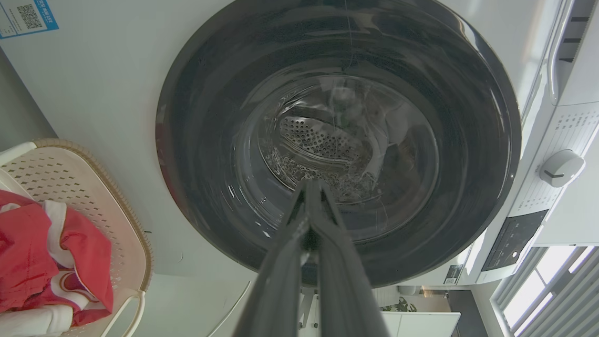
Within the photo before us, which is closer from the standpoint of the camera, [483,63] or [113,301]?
[483,63]

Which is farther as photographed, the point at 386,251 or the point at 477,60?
the point at 386,251

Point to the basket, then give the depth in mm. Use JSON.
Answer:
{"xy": [87, 198], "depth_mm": 386}

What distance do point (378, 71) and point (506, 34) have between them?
142 mm

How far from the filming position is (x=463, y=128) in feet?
0.980

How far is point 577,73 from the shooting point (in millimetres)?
279

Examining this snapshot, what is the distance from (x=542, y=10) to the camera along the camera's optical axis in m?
0.248

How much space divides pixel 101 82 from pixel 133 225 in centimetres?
21.5

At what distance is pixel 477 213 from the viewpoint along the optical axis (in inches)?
13.43

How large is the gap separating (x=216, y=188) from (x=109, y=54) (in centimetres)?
21.9

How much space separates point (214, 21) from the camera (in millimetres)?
275

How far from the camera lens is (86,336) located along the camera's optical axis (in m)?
0.380

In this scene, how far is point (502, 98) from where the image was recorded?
10.30 inches

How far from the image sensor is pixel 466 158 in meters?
0.315

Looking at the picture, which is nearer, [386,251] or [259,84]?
[259,84]

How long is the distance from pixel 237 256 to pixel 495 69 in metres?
0.460

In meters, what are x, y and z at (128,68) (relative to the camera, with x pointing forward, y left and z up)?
(0.330, 0.217, 0.128)

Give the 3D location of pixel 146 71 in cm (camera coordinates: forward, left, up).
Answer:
(32.9, 19.4, 12.3)
